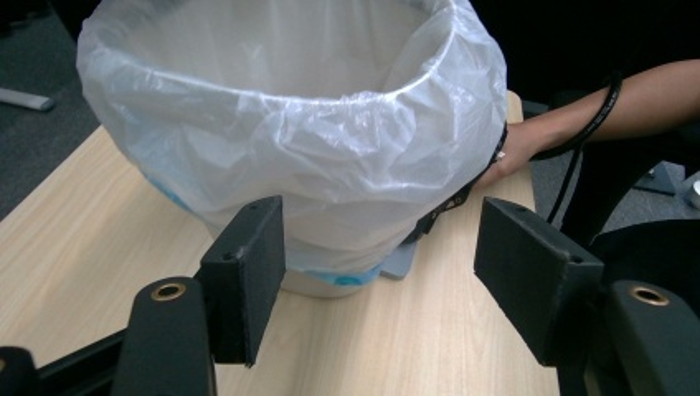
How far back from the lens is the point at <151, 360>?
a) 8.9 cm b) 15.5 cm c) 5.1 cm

c)

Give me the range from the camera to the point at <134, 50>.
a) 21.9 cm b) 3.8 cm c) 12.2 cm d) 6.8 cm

a)

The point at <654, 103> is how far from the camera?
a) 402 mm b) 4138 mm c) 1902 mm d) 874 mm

a)

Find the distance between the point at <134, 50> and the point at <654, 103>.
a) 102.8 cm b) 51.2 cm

b)

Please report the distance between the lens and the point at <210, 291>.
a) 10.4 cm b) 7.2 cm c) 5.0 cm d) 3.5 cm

b)

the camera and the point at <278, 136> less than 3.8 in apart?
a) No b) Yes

a)

